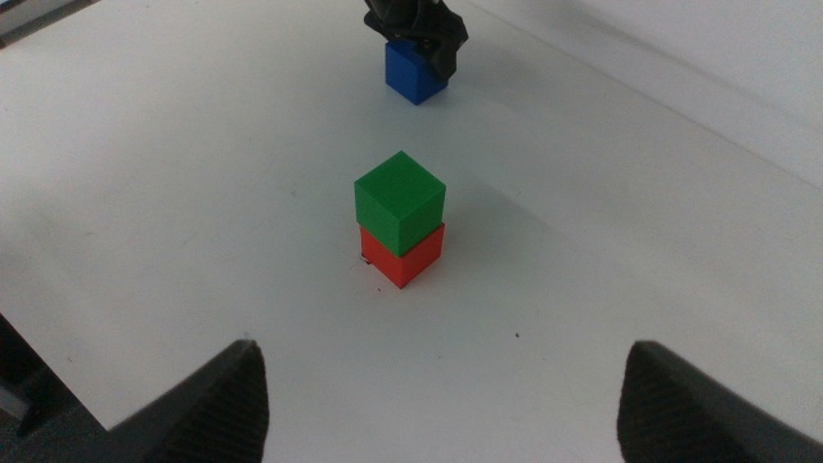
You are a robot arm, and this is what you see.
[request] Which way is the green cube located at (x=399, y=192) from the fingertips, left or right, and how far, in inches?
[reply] 0.7 to the left
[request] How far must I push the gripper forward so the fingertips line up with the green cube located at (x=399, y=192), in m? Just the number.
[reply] 0.314
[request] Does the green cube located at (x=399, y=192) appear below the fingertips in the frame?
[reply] no
